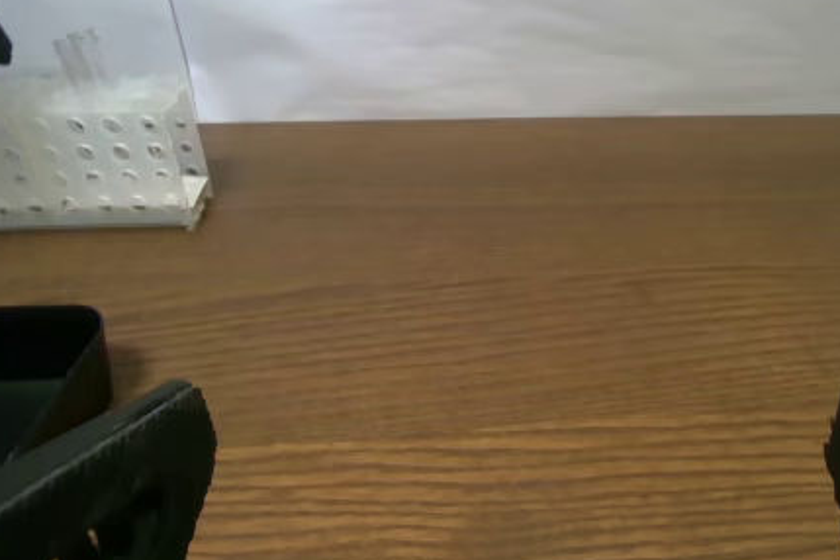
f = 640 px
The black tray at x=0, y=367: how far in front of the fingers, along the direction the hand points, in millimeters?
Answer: Roughly 172 millimeters.
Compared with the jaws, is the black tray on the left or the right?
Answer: Left, no doubt.
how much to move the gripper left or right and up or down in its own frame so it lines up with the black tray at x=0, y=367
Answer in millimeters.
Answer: Go 266 millimeters left and 143 millimeters down.
